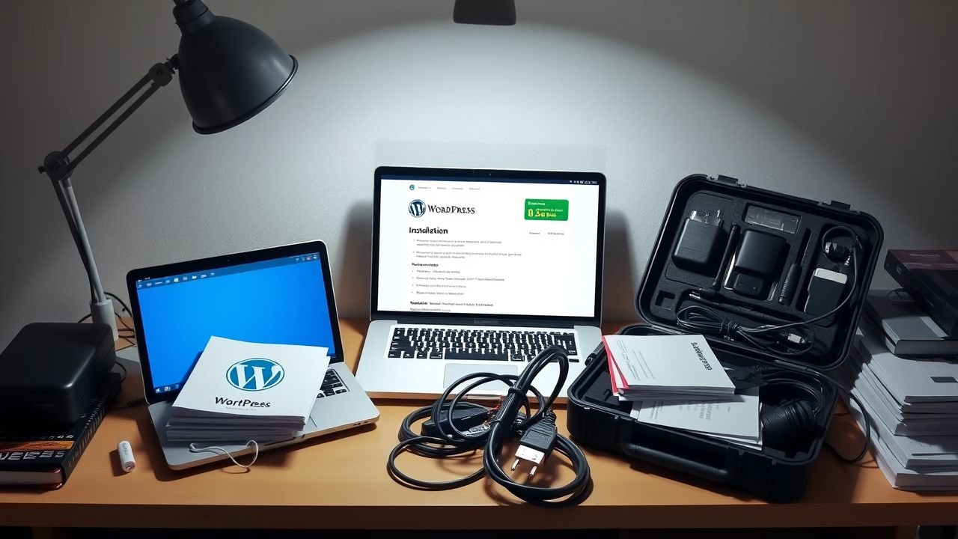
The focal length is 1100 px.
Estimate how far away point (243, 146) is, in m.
1.736
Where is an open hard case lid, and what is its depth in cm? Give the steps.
Position in the image: (765, 290)
Endpoints: (653, 251), (870, 280)
Size in pixels = √((870 - 653)² + (280 - 251)²) = 219 px
Real size ≈ 32.8 cm
Distance = focal length × real size / size in pixels = 1100 × 32.8 / 219 = 164.7 cm
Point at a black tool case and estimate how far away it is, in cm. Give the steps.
Position in the image: (748, 310)
Endpoints: (670, 468), (800, 201)
Size in pixels = √((800 - 670)² + (468 - 201)²) = 297 px
Real size ≈ 43.1 cm
Distance = focal length × real size / size in pixels = 1100 × 43.1 / 297 = 159.6 cm
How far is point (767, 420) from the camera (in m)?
1.428
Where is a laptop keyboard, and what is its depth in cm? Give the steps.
Position in the image: (476, 343)
Endpoints: (390, 343), (574, 343)
Size in pixels = 574 - 390 = 184 px
Real size ≈ 28.2 cm
Distance = focal length × real size / size in pixels = 1100 × 28.2 / 184 = 168.6 cm
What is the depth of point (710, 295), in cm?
166.5
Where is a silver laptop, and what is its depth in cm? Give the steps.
Position in the image: (242, 314)
Endpoints: (134, 317), (341, 345)
Size in pixels = √((341 - 134)² + (345 - 317)²) = 209 px
Real size ≈ 29.7 cm
Distance = focal length × real size / size in pixels = 1100 × 29.7 / 209 = 156.3 cm
